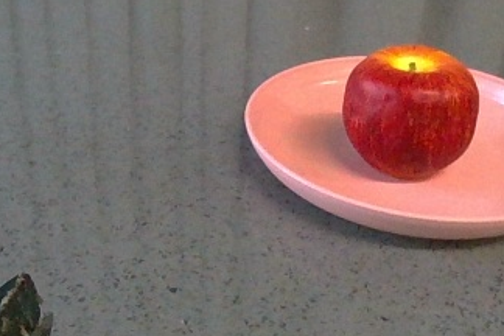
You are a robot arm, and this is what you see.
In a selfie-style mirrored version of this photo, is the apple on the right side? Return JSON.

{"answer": "no"}

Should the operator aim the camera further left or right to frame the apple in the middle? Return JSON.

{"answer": "right"}

